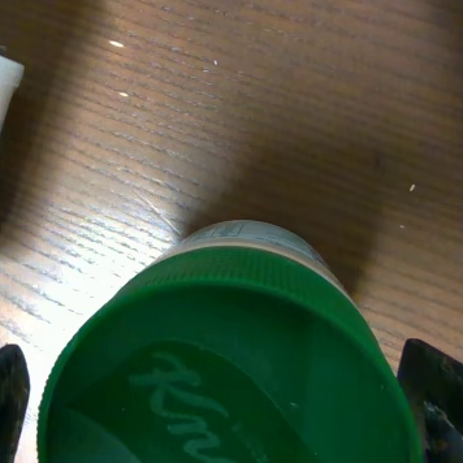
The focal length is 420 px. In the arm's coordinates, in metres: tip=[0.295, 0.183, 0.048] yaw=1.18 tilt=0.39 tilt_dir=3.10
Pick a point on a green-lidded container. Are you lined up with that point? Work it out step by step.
Green-lidded container: pixel (223, 370)
Where the gripper would land: (204, 382)
Error right in the image: about 0.007 m
Error up in the image: about 0.013 m
Image right, in the arm's axes = (cos(yaw), sin(yaw)) = (cos(1.18), sin(1.18)) = (0.381, 0.925)
Image up, in the arm's axes = (-sin(yaw), cos(yaw)) = (-0.925, 0.381)
Move = error right * image right + error up * image up = 0.007 * (0.381, 0.925) + 0.013 * (-0.925, 0.381) = (-0.009, 0.011) m
Target = tip + move = (0.295, 0.183) + (-0.009, 0.011) = (0.286, 0.194) m
Length of the move = sqrt((-0.009)^2 + 0.011^2) = 0.014 m
Lined up (within 0.02 m)? 0.014 < 0.02, so yes
